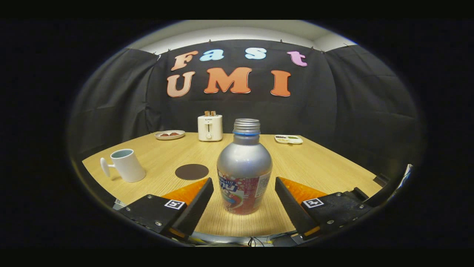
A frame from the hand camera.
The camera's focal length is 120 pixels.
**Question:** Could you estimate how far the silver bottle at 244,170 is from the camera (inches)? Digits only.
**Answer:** 5.3

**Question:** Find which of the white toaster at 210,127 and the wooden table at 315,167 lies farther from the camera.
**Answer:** white toaster

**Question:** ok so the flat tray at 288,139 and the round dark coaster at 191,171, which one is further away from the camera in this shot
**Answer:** flat tray

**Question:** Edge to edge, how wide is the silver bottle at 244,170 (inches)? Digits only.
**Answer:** 2.7

